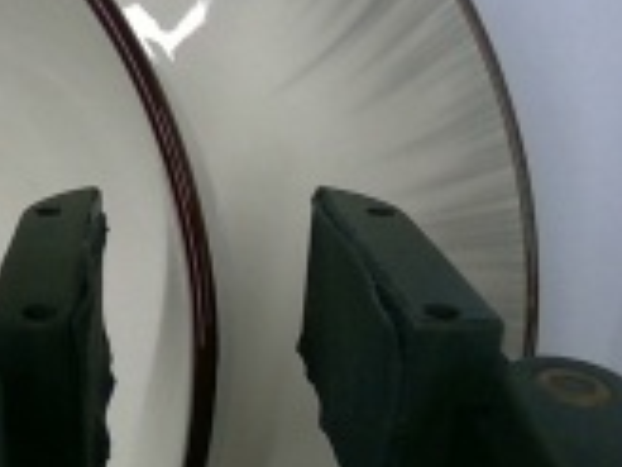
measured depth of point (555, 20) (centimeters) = 15
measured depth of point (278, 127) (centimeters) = 15
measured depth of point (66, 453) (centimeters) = 8
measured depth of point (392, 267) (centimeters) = 9
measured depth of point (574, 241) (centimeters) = 15
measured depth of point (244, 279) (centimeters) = 15
